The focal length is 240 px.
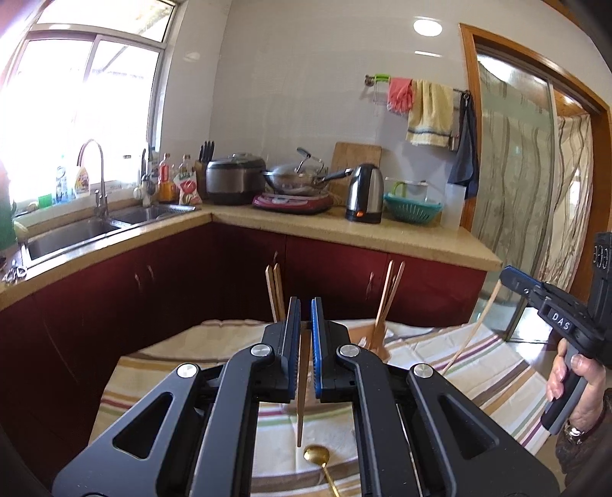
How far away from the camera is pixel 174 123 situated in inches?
46.56

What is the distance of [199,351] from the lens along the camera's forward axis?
0.461 m

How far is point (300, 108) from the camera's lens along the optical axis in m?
1.233

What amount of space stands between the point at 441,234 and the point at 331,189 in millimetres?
626

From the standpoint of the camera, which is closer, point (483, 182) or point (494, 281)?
point (483, 182)

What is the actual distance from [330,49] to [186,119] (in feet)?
3.368

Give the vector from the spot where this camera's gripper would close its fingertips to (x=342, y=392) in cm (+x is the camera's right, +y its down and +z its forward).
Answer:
(1.1, 0.8, -7.1)

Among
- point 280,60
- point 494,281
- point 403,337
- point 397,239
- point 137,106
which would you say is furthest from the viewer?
point 494,281

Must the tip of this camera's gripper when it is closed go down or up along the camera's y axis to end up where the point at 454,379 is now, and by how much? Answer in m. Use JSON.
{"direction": "down", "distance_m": 0.263}

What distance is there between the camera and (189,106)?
124.9cm

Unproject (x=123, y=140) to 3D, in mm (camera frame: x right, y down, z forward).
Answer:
(-1059, -620, 954)

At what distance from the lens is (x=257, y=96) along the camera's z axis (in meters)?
1.295

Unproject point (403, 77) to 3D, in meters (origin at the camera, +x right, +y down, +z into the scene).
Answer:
(0.536, -0.935, 0.966)

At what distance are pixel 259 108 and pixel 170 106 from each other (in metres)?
0.594

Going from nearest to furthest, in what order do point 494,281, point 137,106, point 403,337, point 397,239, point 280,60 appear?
point 403,337, point 397,239, point 137,106, point 280,60, point 494,281

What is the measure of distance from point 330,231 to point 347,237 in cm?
6.2

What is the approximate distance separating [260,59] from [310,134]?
70.9 centimetres

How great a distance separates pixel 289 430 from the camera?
0.982 feet

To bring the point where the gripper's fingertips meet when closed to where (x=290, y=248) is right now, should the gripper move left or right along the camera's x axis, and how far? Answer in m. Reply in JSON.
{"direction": "left", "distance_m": 0.058}

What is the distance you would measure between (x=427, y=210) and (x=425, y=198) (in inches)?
4.95

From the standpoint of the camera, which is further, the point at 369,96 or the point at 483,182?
the point at 483,182

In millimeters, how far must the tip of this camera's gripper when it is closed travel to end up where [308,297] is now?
764

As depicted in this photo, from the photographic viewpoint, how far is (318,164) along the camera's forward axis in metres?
0.947

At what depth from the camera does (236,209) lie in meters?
0.993

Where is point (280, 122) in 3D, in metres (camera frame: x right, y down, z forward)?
(-0.156, -0.763, 1.300)

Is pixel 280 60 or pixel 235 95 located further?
pixel 235 95

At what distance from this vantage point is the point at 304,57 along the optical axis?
1.115 metres
